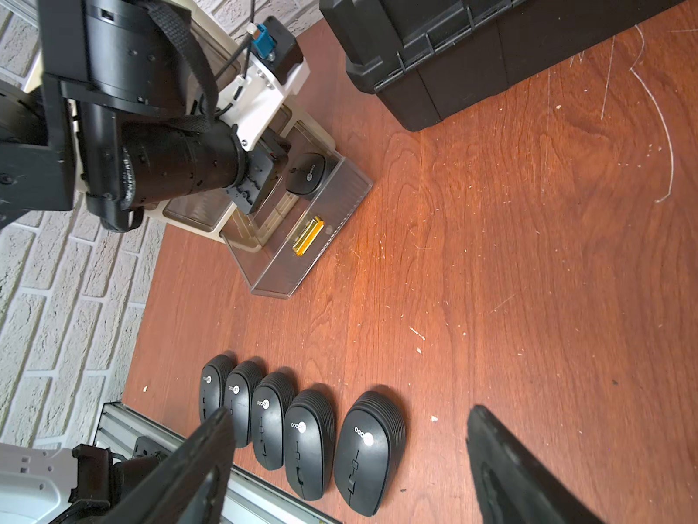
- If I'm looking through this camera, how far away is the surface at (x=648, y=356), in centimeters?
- 19.9 cm.
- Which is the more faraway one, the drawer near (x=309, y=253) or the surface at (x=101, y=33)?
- The drawer near (x=309, y=253).
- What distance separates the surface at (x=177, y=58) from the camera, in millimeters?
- 185 mm.
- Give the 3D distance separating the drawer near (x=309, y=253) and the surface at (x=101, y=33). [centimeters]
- 25.5 cm.
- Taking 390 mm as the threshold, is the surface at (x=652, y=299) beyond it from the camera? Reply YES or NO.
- NO.
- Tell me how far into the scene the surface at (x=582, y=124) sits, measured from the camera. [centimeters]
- 25.3 cm.
